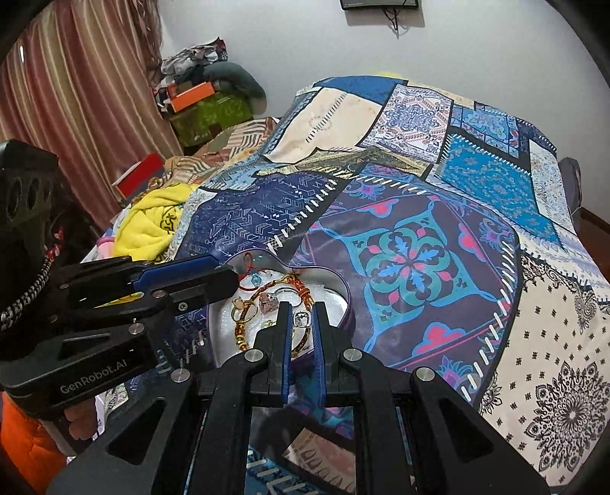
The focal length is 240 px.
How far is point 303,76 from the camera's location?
1.20 metres

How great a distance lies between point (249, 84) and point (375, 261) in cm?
163.0

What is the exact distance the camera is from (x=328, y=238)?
0.21m

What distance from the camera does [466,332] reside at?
0.13 meters

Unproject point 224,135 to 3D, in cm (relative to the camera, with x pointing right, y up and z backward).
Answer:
(-35.6, 57.4, -102.1)

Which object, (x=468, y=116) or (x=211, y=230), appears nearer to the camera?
(x=211, y=230)

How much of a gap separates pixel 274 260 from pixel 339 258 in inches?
2.14

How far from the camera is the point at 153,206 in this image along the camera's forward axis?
17.40 inches

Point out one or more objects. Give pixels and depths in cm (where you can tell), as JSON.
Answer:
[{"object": "red thread", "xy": [248, 261]}, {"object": "heart-shaped tin", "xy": [345, 295], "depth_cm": 14.7}, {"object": "orange box", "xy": [190, 91], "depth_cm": 110.0}, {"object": "patchwork bedspread", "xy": [403, 262], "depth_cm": 17.5}, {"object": "small ring", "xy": [300, 316]}, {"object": "pale peach ring", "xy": [239, 303]}]

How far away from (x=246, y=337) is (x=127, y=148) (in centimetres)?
187.2

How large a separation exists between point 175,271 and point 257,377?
3.75 inches

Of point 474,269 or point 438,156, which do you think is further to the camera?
point 438,156

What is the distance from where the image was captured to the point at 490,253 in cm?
15.6

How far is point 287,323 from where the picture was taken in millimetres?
100

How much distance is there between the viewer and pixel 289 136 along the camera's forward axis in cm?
47.1

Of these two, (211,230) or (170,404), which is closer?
(170,404)

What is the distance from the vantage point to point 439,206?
0.649 ft

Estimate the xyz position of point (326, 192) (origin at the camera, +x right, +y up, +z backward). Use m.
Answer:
(0.032, 0.065, -0.252)
